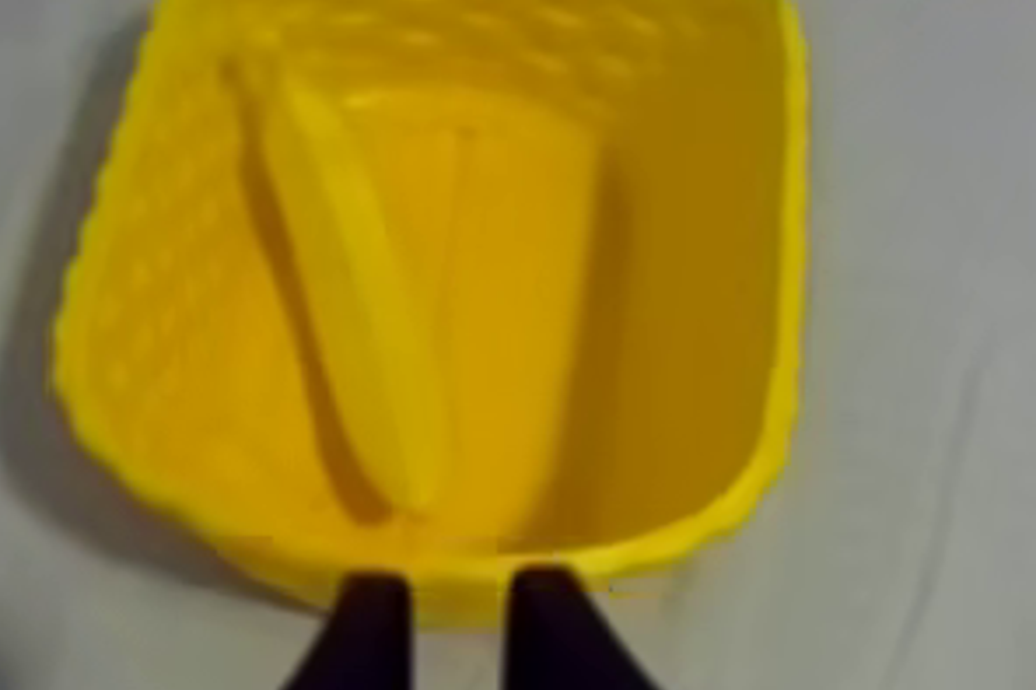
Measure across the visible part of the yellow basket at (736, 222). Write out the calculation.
Real size: about 19.7 cm
Opposite edges: (96, 182), (798, 290)
Size in pixels = sqrt((798 - 96)^2 + (290 - 182)^2) = 710 px
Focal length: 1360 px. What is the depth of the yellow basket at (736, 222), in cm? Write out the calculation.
Distance = focal length * real size / size in pixels = 1360 * 19.7 / 710 = 37.7 cm
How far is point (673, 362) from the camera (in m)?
0.430
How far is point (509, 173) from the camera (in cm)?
51.6
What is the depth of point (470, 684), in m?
0.427
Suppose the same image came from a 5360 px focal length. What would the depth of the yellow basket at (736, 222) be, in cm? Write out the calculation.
Distance = focal length * real size / size in pixels = 5360 * 19.7 / 710 = 148.7 cm
